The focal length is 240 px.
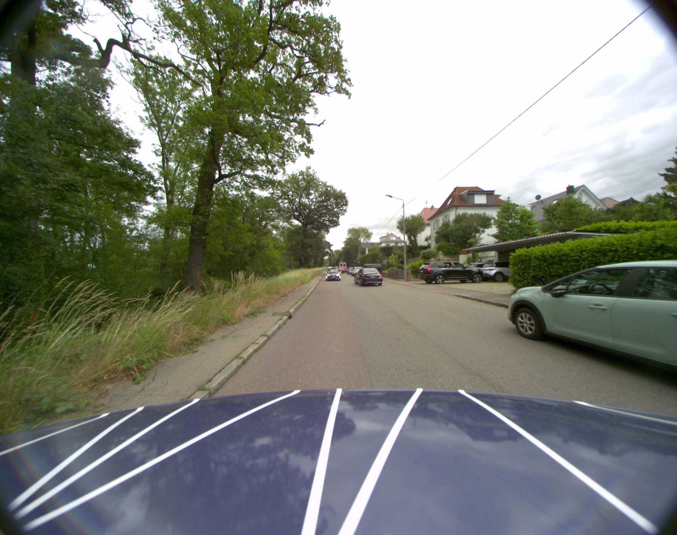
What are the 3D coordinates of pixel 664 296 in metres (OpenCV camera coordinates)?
(4.03, 0.33, 2.96)

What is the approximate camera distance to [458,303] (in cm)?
1010

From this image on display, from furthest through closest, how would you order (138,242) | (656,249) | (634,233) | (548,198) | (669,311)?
1. (548,198)
2. (138,242)
3. (634,233)
4. (656,249)
5. (669,311)

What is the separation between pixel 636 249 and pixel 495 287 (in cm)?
1035

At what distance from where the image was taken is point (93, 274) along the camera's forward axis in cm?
980

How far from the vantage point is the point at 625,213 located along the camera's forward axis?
25965 millimetres

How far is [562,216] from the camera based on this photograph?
26.9 meters

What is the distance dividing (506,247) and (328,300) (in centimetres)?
1611

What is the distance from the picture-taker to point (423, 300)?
36.5 feet

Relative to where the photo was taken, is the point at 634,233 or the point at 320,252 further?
the point at 320,252

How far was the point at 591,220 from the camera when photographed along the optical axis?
1088 inches

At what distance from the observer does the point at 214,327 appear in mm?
5827

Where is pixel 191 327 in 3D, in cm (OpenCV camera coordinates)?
(-312, 120, 500)

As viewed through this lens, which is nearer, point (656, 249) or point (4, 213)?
point (4, 213)

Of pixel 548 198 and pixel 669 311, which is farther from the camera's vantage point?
pixel 548 198

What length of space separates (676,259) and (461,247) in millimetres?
25487

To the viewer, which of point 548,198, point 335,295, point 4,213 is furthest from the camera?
point 548,198

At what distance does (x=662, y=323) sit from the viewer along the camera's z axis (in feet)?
8.90

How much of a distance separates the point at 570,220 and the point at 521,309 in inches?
1266

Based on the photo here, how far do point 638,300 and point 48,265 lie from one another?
16811mm

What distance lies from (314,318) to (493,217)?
28.9 meters

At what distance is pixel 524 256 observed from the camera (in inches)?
361

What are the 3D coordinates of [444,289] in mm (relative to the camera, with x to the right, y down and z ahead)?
(6652, 1231, 15031)
